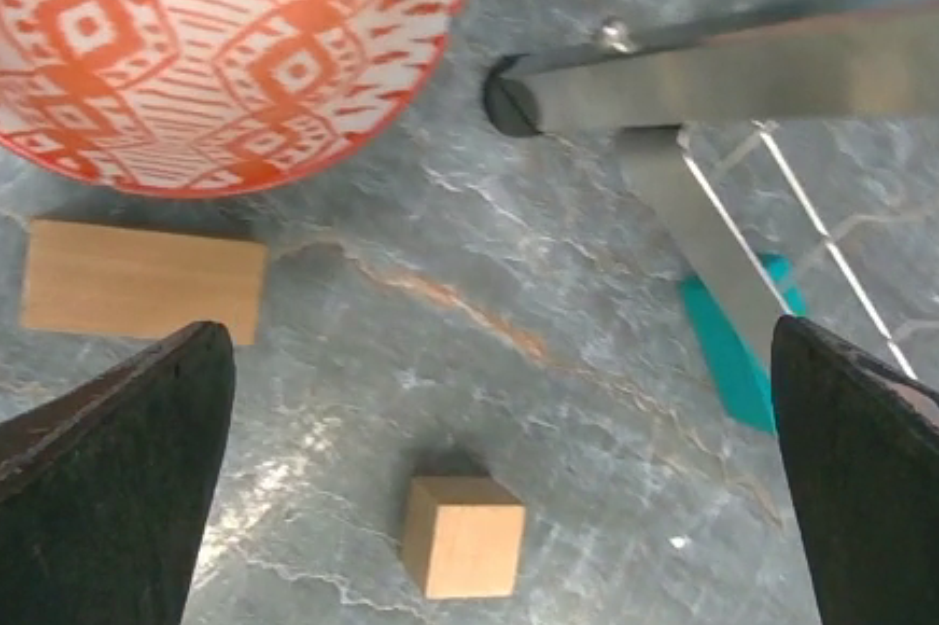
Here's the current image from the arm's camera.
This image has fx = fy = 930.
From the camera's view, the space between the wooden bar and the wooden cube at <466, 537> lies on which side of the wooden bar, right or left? right
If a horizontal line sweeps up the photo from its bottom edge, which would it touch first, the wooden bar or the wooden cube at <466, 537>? the wooden cube
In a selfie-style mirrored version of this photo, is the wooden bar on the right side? yes
